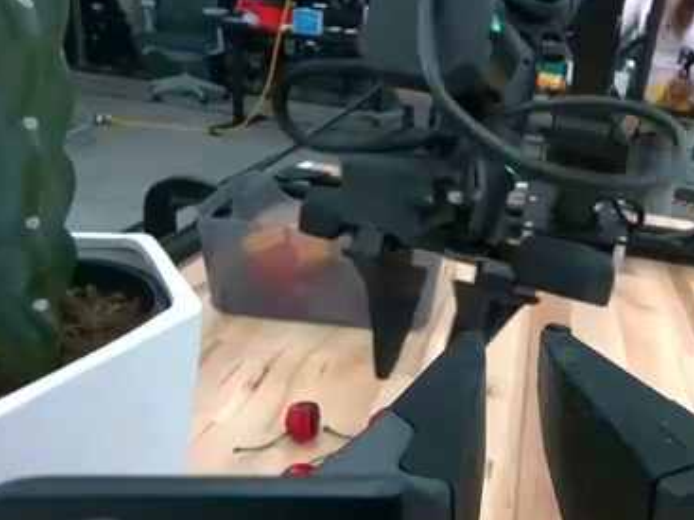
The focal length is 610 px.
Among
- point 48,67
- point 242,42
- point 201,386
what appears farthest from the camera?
point 242,42

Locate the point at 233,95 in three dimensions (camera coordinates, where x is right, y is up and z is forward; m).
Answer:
(-0.706, 1.058, 4.087)

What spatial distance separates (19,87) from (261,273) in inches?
12.38

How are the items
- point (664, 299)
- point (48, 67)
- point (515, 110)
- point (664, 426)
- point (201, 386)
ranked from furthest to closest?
point (664, 299), point (201, 386), point (515, 110), point (48, 67), point (664, 426)

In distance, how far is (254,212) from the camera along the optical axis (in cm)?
60.0

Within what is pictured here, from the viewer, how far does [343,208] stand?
35.2cm

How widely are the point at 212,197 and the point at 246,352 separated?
5.71 inches

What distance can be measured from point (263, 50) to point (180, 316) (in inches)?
155.77

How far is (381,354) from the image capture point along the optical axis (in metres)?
0.368

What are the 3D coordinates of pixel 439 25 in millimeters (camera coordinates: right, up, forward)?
(41, 103, 264)

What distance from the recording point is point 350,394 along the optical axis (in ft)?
1.351

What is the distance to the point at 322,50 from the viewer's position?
146.21 inches

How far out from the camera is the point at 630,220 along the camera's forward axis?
0.704m

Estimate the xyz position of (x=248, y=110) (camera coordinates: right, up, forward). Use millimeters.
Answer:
(-617, 973, 4128)

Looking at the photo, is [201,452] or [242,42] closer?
[201,452]

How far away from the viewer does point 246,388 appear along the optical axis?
413 millimetres

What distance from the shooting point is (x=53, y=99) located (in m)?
0.180

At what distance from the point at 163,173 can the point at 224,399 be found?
3.202m

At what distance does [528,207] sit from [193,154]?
3286 mm

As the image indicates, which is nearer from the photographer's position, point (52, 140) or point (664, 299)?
point (52, 140)

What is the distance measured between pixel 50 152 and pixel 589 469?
16.6cm

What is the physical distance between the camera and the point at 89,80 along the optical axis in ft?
15.671

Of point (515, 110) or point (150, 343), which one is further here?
point (515, 110)
